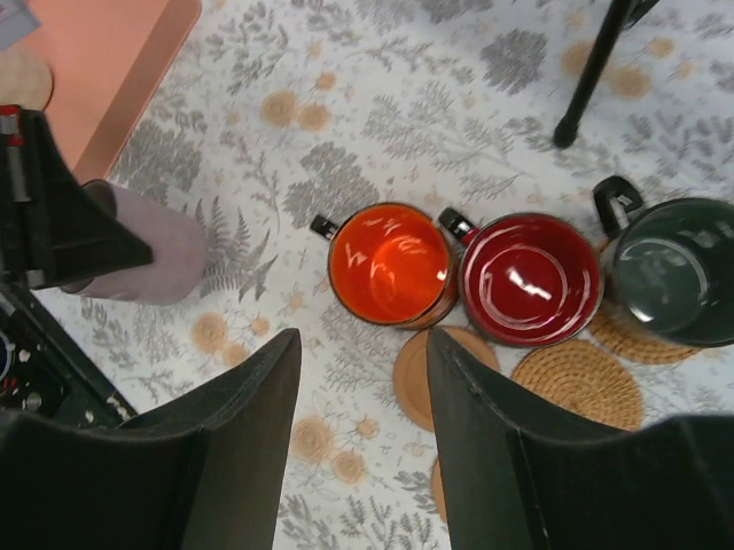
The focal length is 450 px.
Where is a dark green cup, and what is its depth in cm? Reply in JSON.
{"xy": [669, 254], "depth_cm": 33.7}
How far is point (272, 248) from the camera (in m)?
0.442
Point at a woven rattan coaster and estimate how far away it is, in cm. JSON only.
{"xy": [571, 372], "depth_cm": 35.4}
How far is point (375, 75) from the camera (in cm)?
43.5
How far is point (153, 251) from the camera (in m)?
0.333
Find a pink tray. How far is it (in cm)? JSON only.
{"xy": [108, 50], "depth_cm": 50.6}
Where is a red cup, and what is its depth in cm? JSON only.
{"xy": [531, 281], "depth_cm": 35.8}
